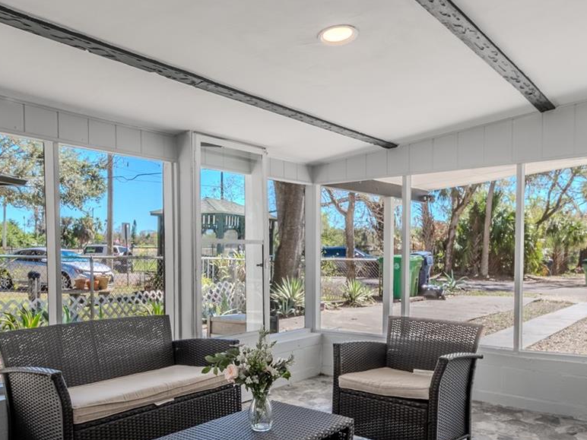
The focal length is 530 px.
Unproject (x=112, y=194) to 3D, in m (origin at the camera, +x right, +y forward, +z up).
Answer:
(-2.20, 6.15, 0.30)

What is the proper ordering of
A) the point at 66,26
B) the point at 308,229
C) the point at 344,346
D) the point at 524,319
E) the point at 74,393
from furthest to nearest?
the point at 308,229 → the point at 524,319 → the point at 344,346 → the point at 74,393 → the point at 66,26

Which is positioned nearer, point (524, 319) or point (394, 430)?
point (394, 430)

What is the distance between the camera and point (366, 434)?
3.61m

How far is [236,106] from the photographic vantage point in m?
3.98

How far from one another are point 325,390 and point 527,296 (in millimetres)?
2025

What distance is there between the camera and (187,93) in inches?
142

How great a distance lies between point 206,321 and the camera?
4.85 metres

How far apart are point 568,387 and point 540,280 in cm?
93

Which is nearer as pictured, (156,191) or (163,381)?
(163,381)

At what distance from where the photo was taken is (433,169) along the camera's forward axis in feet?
18.1

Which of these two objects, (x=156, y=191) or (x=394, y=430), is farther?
(x=156, y=191)

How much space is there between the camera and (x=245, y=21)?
267cm

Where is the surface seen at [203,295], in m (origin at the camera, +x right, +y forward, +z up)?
(-0.83, 4.66, -0.69)

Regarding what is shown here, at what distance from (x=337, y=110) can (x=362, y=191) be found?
1.97m

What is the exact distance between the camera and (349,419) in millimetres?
2924

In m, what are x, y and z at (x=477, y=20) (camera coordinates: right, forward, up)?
(0.94, 3.02, 1.04)

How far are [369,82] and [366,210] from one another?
265 centimetres

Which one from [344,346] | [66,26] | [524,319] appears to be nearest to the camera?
[66,26]

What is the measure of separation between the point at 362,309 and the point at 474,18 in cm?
380

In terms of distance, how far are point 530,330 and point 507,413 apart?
0.78 metres

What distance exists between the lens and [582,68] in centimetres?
397

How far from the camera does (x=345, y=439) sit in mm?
2841
